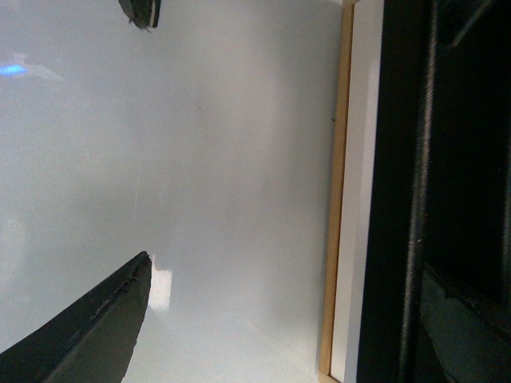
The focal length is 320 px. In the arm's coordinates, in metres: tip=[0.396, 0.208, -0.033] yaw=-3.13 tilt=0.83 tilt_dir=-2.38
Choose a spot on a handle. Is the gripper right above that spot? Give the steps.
Handle: pixel (418, 199)
Spot straight below the gripper: (140, 229)
Offset right in the image: about 0.020 m
Offset up in the image: about 0.022 m
Image right, in the arm's axes = (cos(yaw), sin(yaw)) = (cos(-3.13), sin(-3.13)) = (-1.000, -0.012)
Image up, in the arm's axes = (-sin(yaw), cos(yaw)) = (0.012, -1.000)
Move = offset right * image right + offset up * image up = 0.020 * (-1.000, -0.012) + 0.022 * (0.012, -1.000) = (-0.020, -0.022) m
Goal = tip + move = (0.396, 0.208) + (-0.020, -0.022) = (0.376, 0.186) m
Length of the move = sqrt((-0.020)^2 + (-0.022)^2) = 0.030 m
Lined up (within 0.02 m)? 0.030 >= 0.02, so no
